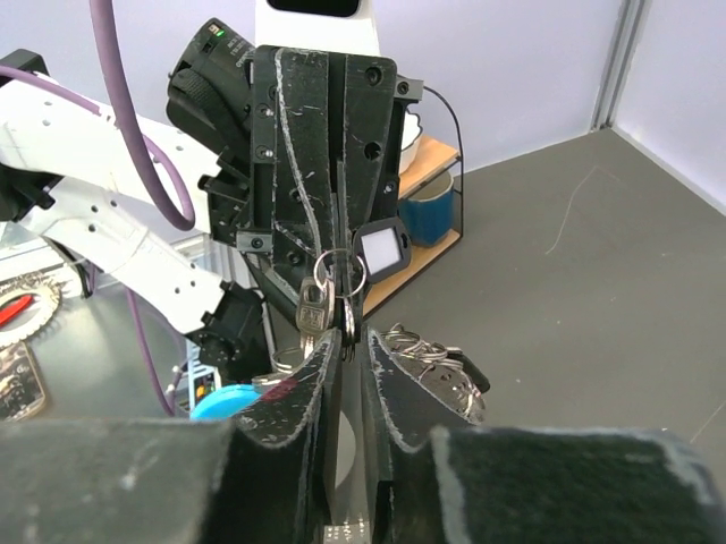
**Question:** In terms of distance to the camera, which is greater: the silver key at 312,307 or the spot at 633,350?
A) the silver key at 312,307
B) the spot at 633,350
**Answer:** B)

**Question:** In terms of distance to the camera, which is greater: the thin metal key at 349,323 or the spot at 193,161?
A) the thin metal key at 349,323
B) the spot at 193,161
**Answer:** B)

**Question:** In terms of distance to the camera, which is greater: the spot at 483,328 or the spot at 378,96?
A) the spot at 483,328
B) the spot at 378,96
**Answer:** A)

**Question:** In terms of distance to the camera, which is greater: the spot at 348,324 or the spot at 579,122?
A) the spot at 348,324
B) the spot at 579,122
**Answer:** B)

**Question:** If I'm looking through this camera, how far away is the spot at 701,294?
A) 59 centimetres
B) 390 centimetres
C) 111 centimetres
D) 208 centimetres
**Answer:** A)

